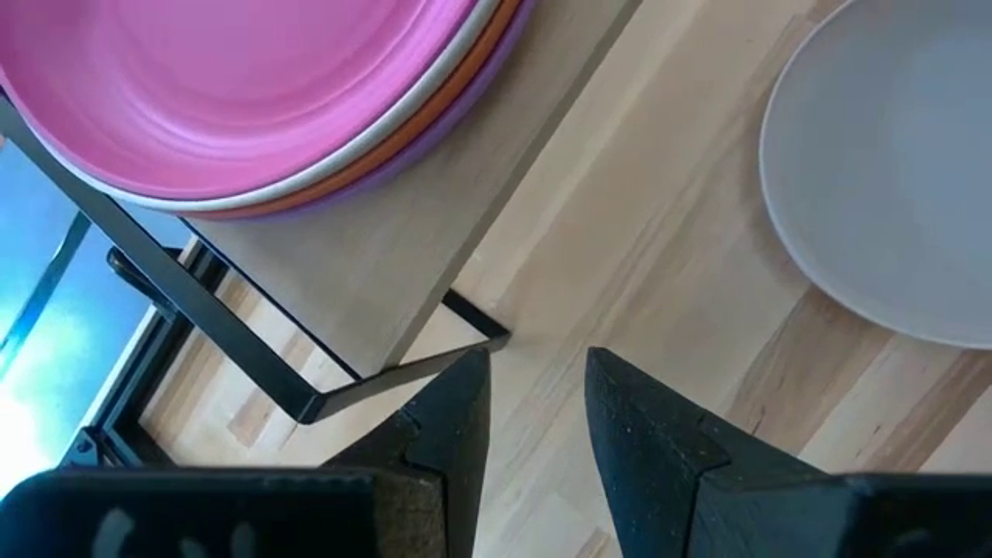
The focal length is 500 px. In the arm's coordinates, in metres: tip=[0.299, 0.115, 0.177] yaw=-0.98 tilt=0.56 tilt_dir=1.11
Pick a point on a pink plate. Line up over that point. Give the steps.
Pink plate: at (191, 95)
Going straight down, the gripper lands at: (616, 357)
Offset right in the picture ≈ -0.109 m
Offset up in the picture ≈ 0.083 m
Picture right, in the arm's axes = (cos(yaw), sin(yaw)) = (cos(-0.98), sin(-0.98)) = (0.557, -0.830)
Picture up, in the arm's axes = (-sin(yaw), cos(yaw)) = (0.830, 0.557)
Move = offset right × picture right + offset up × picture up = -0.109 × (0.557, -0.830) + 0.083 × (0.830, 0.557) = (0.008, 0.137) m
Goal = tip + move = (0.299, 0.115) + (0.008, 0.137) = (0.307, 0.252) m
Distance to move = √(0.008² + 0.137²) = 0.137 m
Lined up before moving (within 0.02 m)? 0.137 ≥ 0.02, so no
